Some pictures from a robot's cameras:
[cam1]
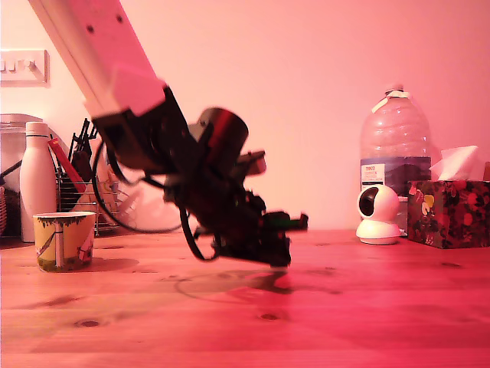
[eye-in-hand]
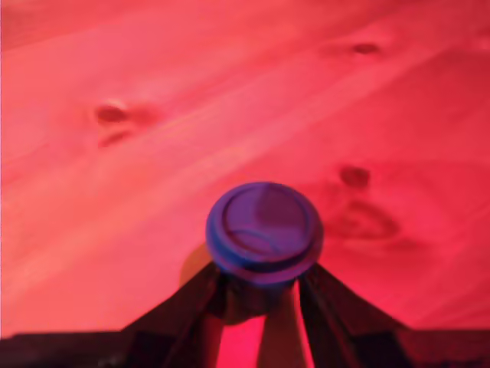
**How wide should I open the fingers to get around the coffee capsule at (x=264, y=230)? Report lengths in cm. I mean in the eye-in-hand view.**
3.2 centimeters

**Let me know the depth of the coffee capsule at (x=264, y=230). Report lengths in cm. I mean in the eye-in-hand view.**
9.9 centimeters

